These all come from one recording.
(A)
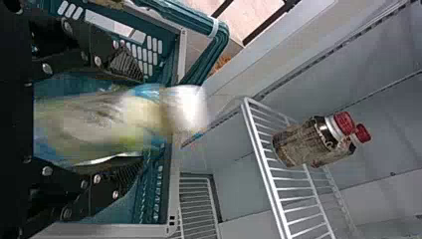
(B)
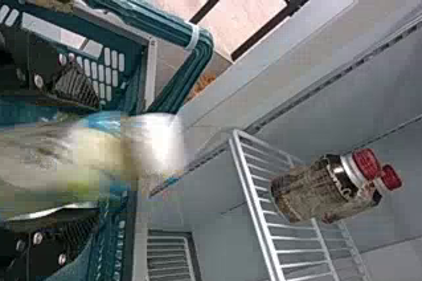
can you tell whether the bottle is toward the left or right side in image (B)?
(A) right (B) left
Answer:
A
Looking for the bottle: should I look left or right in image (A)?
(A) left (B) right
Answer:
B
